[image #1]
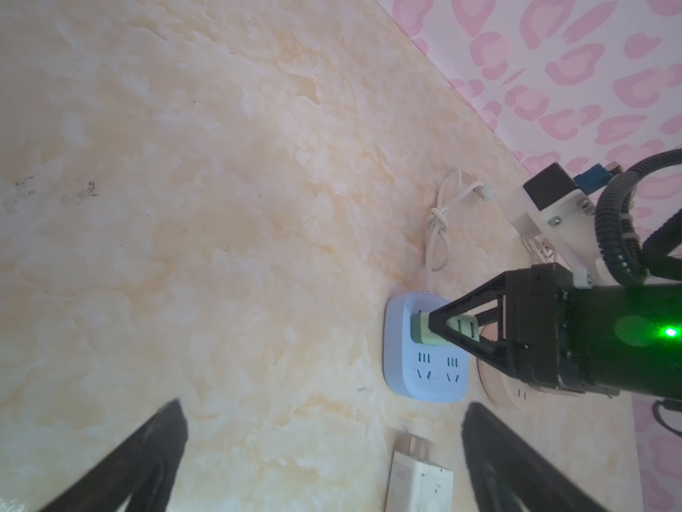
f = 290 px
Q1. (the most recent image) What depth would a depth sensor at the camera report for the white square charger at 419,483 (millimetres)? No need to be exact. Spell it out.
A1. two hundred forty-six millimetres

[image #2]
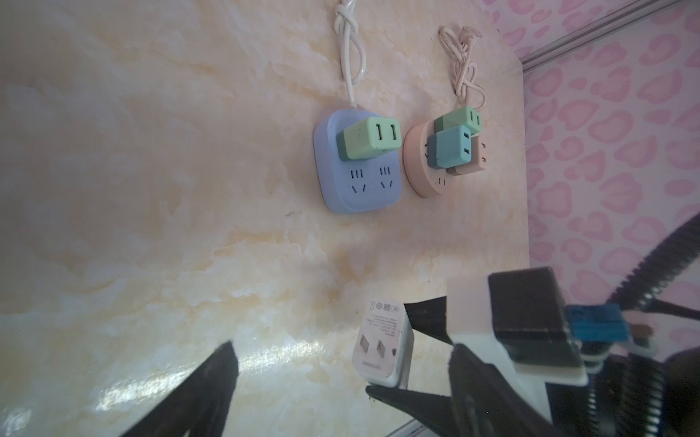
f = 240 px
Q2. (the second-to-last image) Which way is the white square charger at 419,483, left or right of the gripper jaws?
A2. right

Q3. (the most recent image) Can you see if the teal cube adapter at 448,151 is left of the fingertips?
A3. no

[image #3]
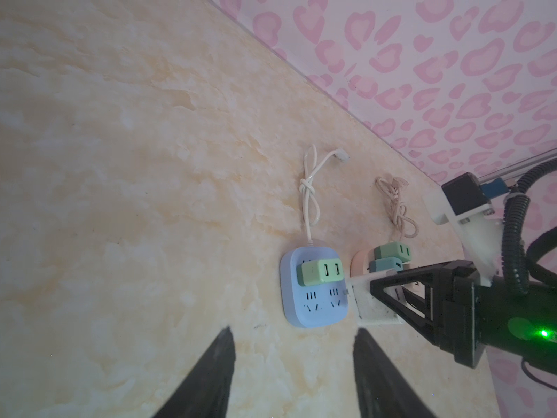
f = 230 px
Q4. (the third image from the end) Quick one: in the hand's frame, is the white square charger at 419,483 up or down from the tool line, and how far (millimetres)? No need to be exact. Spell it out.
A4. down one hundred eighty-six millimetres

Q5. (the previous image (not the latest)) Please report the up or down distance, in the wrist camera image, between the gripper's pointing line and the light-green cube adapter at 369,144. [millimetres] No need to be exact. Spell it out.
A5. up forty-nine millimetres

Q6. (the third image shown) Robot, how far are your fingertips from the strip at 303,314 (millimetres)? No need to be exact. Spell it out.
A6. two hundred ten millimetres

